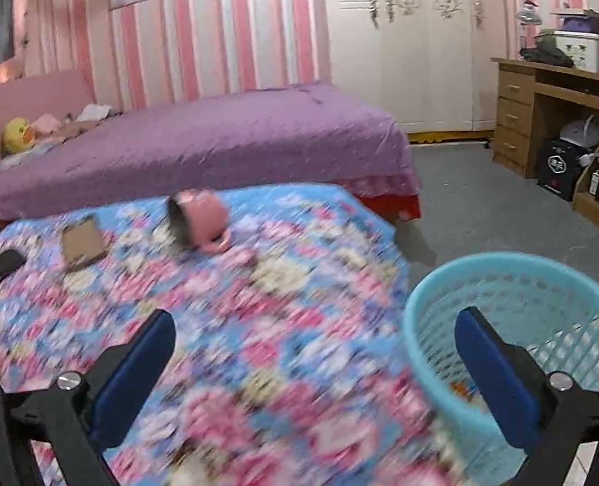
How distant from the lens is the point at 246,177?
3.687ft

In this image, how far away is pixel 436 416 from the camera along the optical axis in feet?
0.72

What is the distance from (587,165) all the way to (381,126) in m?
1.27

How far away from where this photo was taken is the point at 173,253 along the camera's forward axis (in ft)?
1.50

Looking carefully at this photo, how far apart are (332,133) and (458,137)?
77.23 inches

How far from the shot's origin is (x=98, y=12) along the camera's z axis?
222.3cm

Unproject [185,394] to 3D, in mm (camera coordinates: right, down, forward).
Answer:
(-97, 131, 260)

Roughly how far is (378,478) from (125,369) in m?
0.19

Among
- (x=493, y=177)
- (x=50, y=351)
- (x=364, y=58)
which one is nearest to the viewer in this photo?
(x=50, y=351)

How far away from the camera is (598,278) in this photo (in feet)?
3.07

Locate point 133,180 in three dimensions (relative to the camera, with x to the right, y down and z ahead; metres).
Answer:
(-0.589, -0.208, 1.089)

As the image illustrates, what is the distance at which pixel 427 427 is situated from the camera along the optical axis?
213mm

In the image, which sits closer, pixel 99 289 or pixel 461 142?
pixel 99 289

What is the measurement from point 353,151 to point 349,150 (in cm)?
1.5

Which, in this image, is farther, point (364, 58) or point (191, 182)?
point (364, 58)

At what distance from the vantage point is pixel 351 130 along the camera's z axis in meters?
1.09

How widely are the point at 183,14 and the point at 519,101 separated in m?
2.77

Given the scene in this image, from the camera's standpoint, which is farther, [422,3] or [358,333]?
[422,3]

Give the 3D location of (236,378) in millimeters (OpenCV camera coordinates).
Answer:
(-54, 116, 272)

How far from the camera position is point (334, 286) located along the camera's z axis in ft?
1.17

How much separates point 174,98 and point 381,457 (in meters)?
3.20

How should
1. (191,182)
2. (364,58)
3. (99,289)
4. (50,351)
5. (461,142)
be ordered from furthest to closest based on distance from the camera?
(461,142), (364,58), (191,182), (99,289), (50,351)

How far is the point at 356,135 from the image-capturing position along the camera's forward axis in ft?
3.58
